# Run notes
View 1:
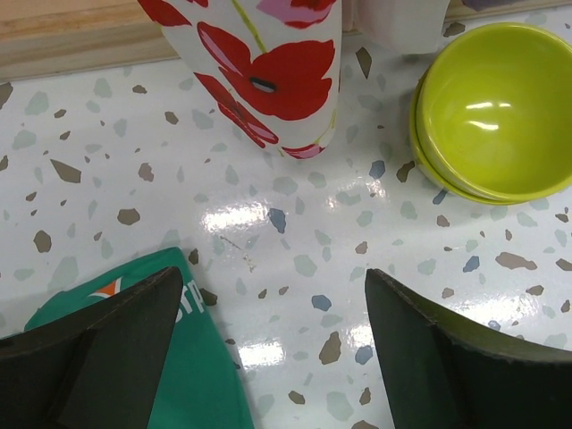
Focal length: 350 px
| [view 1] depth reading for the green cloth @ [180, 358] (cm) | 23 |
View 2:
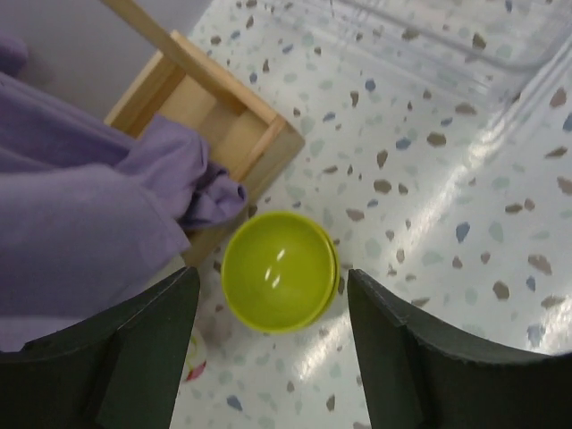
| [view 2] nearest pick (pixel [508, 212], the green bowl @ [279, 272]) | pixel [508, 212] |
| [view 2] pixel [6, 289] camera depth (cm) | 17 |
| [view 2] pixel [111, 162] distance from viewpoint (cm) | 42 |
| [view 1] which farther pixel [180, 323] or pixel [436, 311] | pixel [180, 323] |
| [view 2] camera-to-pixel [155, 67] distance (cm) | 46 |
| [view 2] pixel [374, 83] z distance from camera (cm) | 39 |
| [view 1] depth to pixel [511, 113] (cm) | 24 |
